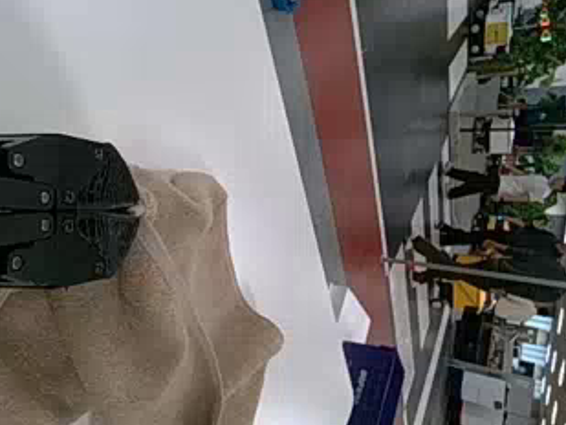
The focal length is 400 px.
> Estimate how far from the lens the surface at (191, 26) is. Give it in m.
Approximately 0.380m.
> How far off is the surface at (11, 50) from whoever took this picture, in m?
Roughly 0.247m from the viewpoint.
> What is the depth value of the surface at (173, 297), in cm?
Its depth is about 30.2cm.
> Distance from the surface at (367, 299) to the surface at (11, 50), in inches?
Approximately 135.1in.
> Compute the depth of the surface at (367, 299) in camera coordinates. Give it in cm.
Maybe 344.6cm.
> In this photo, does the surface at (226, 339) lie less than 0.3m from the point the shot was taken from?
No
